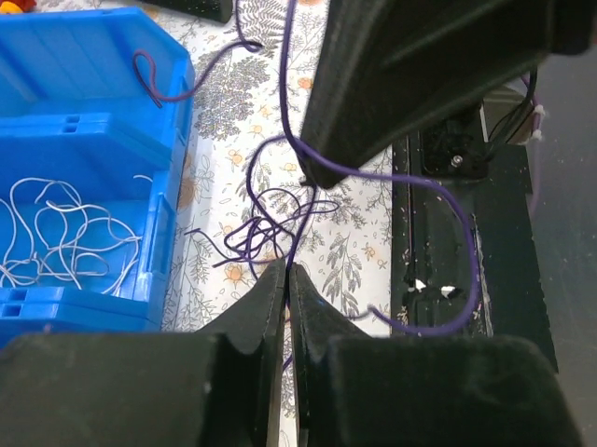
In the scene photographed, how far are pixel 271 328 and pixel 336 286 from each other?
277mm

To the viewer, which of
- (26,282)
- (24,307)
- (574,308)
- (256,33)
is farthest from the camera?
(256,33)

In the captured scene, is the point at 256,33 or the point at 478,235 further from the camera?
the point at 256,33

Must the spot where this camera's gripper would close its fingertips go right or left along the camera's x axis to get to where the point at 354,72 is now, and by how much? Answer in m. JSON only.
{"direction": "right", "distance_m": 0.018}

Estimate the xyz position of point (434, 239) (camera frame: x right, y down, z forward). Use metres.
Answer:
(0.145, 0.013, 0.371)

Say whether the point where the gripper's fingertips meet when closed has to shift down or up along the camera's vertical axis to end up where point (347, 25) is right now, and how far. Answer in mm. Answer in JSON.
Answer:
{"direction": "up", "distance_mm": 72}

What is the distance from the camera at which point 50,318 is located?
23.6 centimetres

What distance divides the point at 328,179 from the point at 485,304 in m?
0.299

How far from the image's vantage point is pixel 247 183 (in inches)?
15.72

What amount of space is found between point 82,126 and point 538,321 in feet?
1.433

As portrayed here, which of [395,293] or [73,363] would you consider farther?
[395,293]

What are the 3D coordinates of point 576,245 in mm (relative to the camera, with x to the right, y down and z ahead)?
(283, 18, 359)

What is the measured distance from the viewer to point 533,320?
0.330 m

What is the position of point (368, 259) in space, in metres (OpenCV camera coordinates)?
(0.077, 0.032, 0.362)

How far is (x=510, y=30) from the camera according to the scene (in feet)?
0.351

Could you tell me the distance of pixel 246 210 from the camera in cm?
39.1

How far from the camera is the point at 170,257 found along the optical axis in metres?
0.349

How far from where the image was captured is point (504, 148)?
411mm

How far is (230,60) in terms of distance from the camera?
48.9 cm

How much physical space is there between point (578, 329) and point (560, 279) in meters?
0.046

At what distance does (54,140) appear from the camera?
1.009 ft

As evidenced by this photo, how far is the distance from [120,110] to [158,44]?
106 millimetres

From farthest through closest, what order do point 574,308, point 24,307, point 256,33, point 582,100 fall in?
point 256,33 → point 582,100 → point 574,308 → point 24,307

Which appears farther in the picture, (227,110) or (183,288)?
(227,110)

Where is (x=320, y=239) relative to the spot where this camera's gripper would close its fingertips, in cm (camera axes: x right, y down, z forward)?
(3.1, -0.5, 22.4)

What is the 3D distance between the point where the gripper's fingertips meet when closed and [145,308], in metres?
0.191
